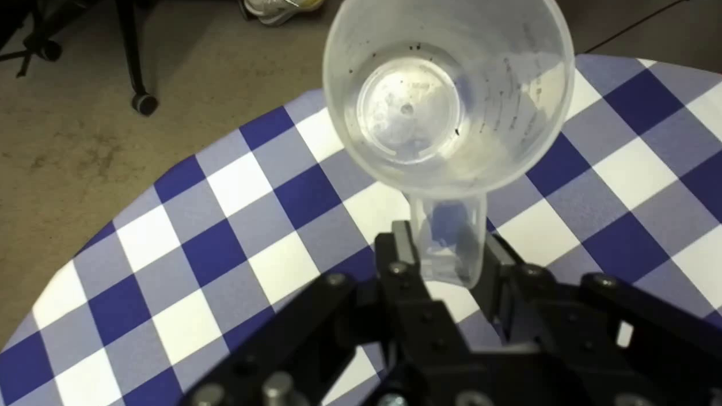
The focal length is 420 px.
### From this vantage point, how far off is pixel (290, 80)? Tell me briefly.
I'd estimate 123.5 centimetres.

### Looking at this photo, is pixel (34, 217) farther from the camera than pixel (84, 318)? (yes/no)
yes

### Given pixel (37, 67) and pixel (421, 224), return the one farther from the camera. Tell me briefly.
Pixel (37, 67), by depth.

### how far is it pixel (290, 80) to pixel (421, 224)
Tell me briefly.
About 116.4 centimetres apart.

### What's the camera's distance to pixel (403, 80)? Tell me briefly.
Pixel (403, 80) sits about 20.7 centimetres away.

### Check whether the distance from the camera to pixel (86, 233) is below 90 centimetres. (yes/no)
no

